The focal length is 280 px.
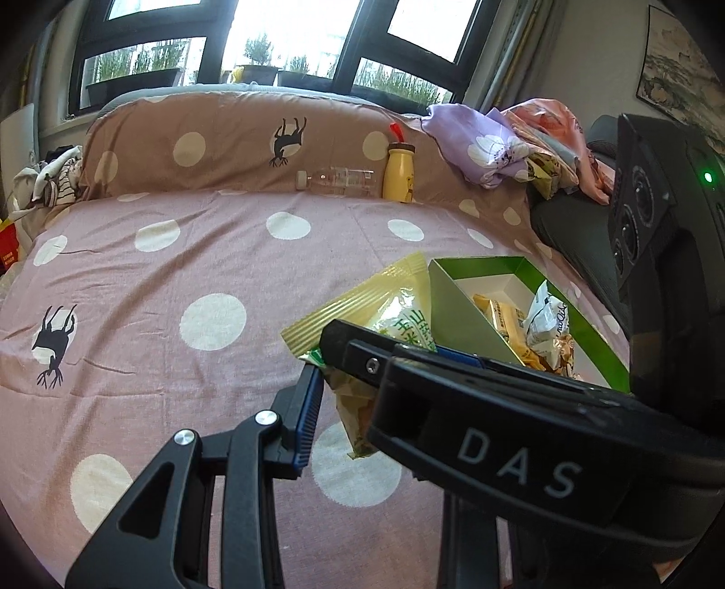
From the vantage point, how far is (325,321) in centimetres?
12.3

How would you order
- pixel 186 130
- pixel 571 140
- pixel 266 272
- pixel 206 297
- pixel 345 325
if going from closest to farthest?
pixel 345 325, pixel 206 297, pixel 266 272, pixel 186 130, pixel 571 140

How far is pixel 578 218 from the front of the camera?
2.254 ft

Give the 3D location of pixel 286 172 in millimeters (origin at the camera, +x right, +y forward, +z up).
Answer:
(-158, 515, 255)

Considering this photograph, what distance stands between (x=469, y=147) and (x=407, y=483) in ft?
2.255

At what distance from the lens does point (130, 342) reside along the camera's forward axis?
187 millimetres

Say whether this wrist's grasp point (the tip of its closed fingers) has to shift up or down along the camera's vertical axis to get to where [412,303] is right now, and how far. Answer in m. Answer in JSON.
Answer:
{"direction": "up", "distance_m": 0.032}

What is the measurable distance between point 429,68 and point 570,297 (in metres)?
1.259

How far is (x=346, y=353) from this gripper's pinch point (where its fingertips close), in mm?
39

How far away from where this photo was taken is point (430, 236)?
1.593 feet

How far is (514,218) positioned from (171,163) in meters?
0.939

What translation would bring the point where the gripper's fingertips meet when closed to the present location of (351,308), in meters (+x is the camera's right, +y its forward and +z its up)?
(-0.005, 0.000, 0.029)

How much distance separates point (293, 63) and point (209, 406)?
1331 millimetres

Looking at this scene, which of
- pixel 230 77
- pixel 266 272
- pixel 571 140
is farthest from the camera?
pixel 230 77

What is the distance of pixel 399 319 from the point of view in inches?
5.06

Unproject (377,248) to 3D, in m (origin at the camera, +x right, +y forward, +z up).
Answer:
(0.020, 0.408, 0.072)

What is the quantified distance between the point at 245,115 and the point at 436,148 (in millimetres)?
446

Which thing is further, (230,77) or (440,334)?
(230,77)

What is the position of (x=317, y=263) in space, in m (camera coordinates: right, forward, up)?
(-0.058, 0.344, 0.041)

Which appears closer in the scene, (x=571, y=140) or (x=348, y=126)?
(x=348, y=126)

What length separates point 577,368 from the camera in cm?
30.1

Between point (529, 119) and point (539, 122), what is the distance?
4.0 cm

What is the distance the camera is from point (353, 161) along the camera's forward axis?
555 mm

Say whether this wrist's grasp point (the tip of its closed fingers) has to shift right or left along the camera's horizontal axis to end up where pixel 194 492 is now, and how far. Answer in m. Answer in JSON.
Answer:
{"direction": "left", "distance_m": 0.044}

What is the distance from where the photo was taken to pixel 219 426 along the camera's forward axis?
170 millimetres

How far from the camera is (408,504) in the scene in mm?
158

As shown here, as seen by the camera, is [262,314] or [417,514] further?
[262,314]
